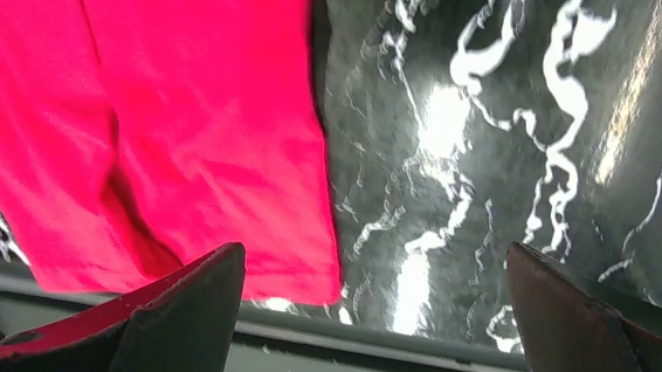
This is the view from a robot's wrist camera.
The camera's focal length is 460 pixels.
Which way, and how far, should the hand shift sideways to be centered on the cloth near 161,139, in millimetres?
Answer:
From here, 112 millimetres left.
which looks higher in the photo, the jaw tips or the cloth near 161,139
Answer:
In the photo, the cloth near 161,139 appears higher than the jaw tips.
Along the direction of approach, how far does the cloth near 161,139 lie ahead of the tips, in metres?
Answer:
About 0.096 metres along the axis.
